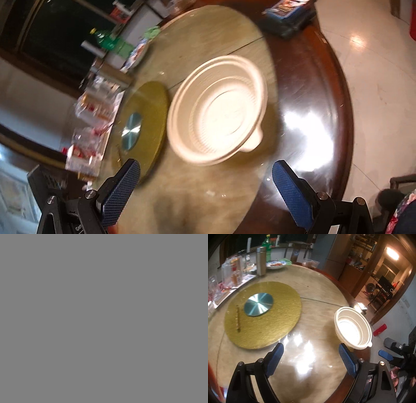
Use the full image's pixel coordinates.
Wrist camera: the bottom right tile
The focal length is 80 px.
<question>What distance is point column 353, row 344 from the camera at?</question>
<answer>16.9 centimetres.</answer>
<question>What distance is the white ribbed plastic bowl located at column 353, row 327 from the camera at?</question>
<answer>27.1 centimetres.</answer>
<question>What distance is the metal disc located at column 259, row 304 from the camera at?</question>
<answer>23.7 centimetres.</answer>
